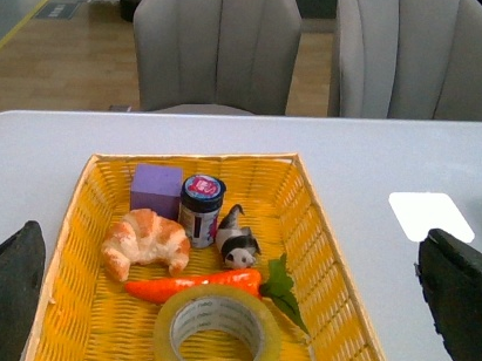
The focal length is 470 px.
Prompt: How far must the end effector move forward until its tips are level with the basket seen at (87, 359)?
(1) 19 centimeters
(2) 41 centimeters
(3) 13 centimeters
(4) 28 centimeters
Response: 1

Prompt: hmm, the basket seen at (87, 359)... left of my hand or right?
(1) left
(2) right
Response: 1

